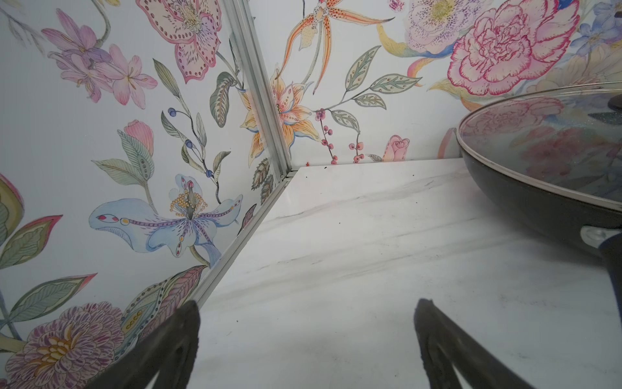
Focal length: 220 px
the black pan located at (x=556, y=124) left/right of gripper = right
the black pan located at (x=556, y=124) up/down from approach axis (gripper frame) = up 2.5cm
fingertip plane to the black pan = 25.2cm
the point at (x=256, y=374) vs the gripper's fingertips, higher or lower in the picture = lower
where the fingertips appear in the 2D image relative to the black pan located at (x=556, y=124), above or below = below
